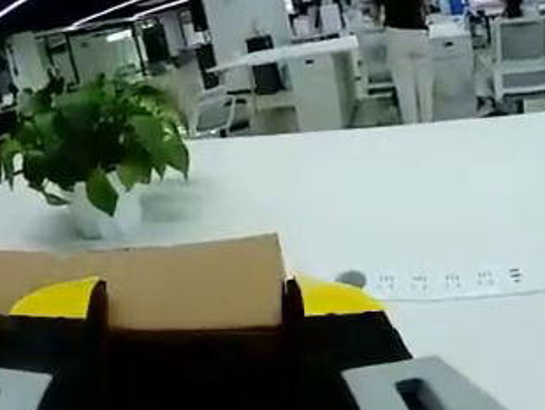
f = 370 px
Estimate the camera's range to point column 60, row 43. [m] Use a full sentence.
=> Point column 60, row 43 has a depth from the camera of 4.289 metres.
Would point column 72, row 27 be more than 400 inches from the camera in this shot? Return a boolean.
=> false
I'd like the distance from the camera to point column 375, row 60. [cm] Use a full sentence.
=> The range from the camera to point column 375, row 60 is 265.7 centimetres.
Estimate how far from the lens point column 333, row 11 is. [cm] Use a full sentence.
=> Point column 333, row 11 sits 471.8 centimetres from the camera.
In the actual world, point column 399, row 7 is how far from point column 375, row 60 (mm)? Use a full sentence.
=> Measured point to point, point column 399, row 7 and point column 375, row 60 are 521 millimetres apart.
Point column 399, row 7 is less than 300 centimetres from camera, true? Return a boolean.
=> true
